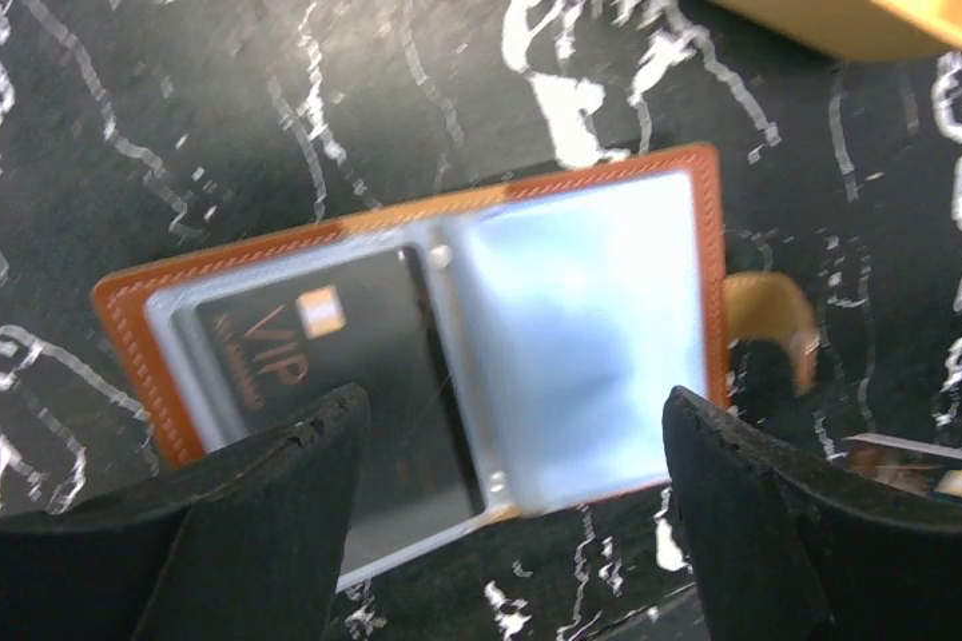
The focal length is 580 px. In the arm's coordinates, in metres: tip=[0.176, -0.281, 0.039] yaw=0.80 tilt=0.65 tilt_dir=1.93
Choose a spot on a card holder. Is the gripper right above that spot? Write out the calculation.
Card holder: pixel (511, 303)
Where the gripper would land: (501, 379)
Gap right in the image ≈ 0.003 m
Gap up in the image ≈ 0.021 m
Image right, in the arm's axes = (cos(yaw), sin(yaw)) = (cos(0.80), sin(0.80)) = (0.697, 0.717)
Image up, in the arm's axes = (-sin(yaw), cos(yaw)) = (-0.717, 0.697)
Move = gap right × image right + gap up × image up = 0.003 × (0.697, 0.717) + 0.021 × (-0.717, 0.697) = (-0.013, 0.017) m
New position = tip + move = (0.176, -0.281) + (-0.013, 0.017) = (0.163, -0.264) m
Length of the move = √((-0.013)² + 0.017²) = 0.021 m
Lined up (within 0.02 m)? 0.021 ≥ 0.02, so no
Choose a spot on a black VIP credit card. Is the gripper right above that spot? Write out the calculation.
Black VIP credit card: pixel (330, 327)
Where the gripper would land: (501, 379)
Gap right in the image ≈ -0.043 m
Gap up in the image ≈ 0.018 m
Image right, in the arm's axes = (cos(yaw), sin(yaw)) = (cos(0.80), sin(0.80)) = (0.697, 0.717)
Image up, in the arm's axes = (-sin(yaw), cos(yaw)) = (-0.717, 0.697)
Move = gap right × image right + gap up × image up = -0.043 × (0.697, 0.717) + 0.018 × (-0.717, 0.697) = (-0.043, -0.018) m
New position = tip + move = (0.176, -0.281) + (-0.043, -0.018) = (0.133, -0.299) m
Length of the move = √((-0.043)² + (-0.018)²) = 0.047 m
Lined up (within 0.02 m)? 0.047 ≥ 0.02, so no
